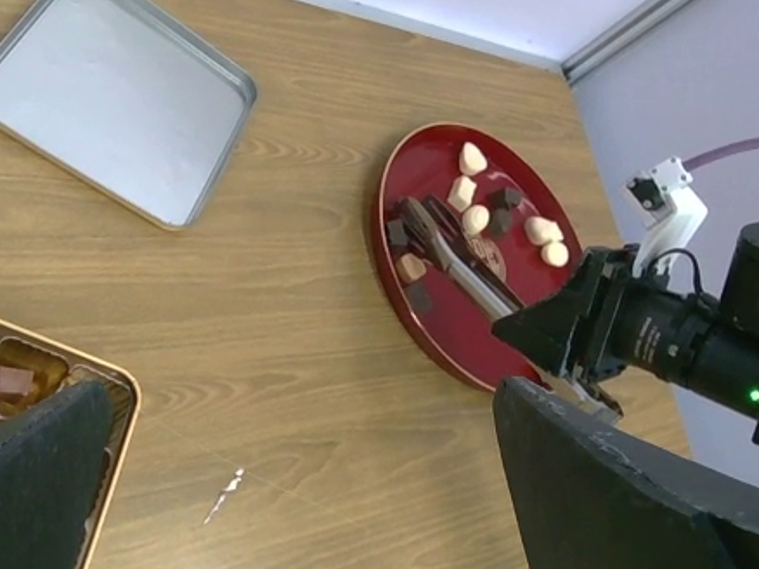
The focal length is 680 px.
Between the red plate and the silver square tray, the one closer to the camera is the silver square tray.
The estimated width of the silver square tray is 19 centimeters.
